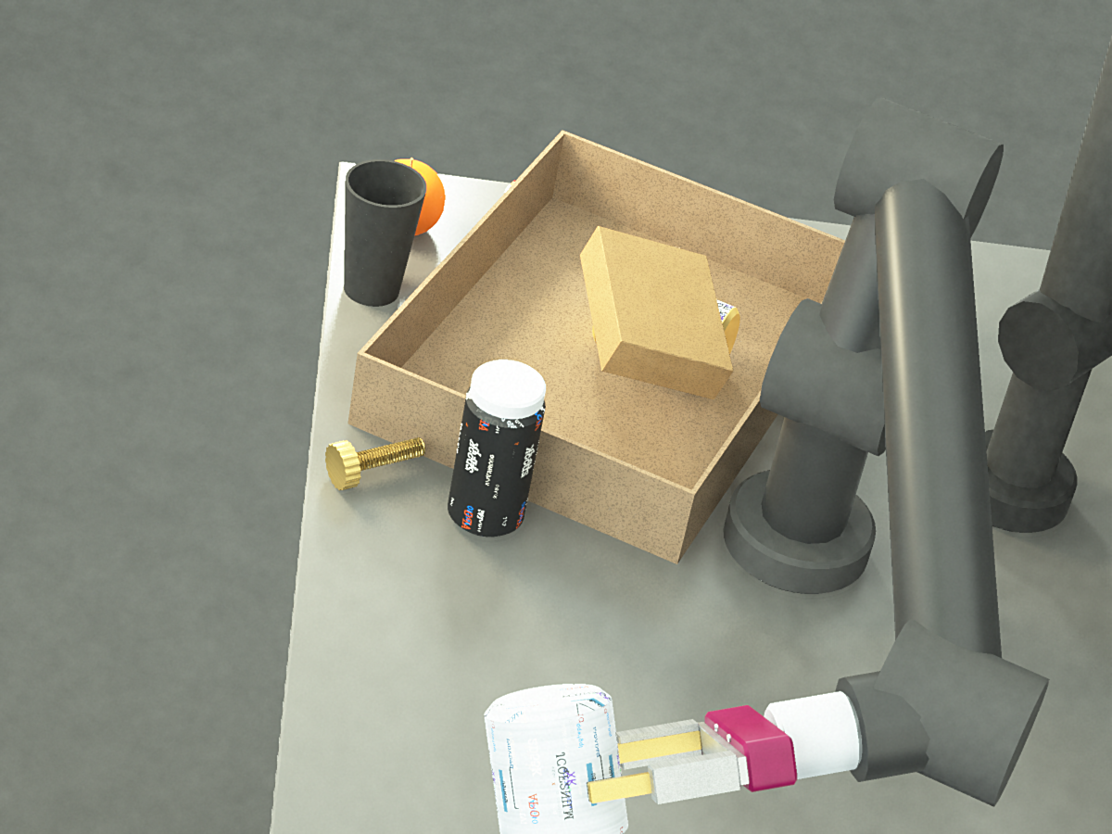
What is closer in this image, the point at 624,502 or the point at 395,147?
the point at 624,502

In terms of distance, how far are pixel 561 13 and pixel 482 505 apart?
6.843 feet

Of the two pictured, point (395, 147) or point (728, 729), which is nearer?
point (728, 729)

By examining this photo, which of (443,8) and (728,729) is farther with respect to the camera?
(443,8)

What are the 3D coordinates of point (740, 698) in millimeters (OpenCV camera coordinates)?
(141, 214, 2065)

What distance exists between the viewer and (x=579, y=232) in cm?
249.6

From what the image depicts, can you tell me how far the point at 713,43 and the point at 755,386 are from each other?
6.002ft

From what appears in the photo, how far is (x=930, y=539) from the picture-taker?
1.837 m

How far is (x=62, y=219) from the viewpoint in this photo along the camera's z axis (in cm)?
352.0

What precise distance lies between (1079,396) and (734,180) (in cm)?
166.2

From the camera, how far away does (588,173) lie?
8.198 ft

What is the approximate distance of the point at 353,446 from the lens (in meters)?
2.221

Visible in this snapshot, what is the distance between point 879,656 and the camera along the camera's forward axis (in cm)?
212.4

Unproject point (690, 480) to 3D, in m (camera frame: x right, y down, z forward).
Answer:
(0.112, 0.053, 2.248)

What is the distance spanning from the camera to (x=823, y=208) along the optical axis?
149.88 inches

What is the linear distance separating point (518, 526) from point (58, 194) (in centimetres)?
157.4

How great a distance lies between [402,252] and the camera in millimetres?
2335
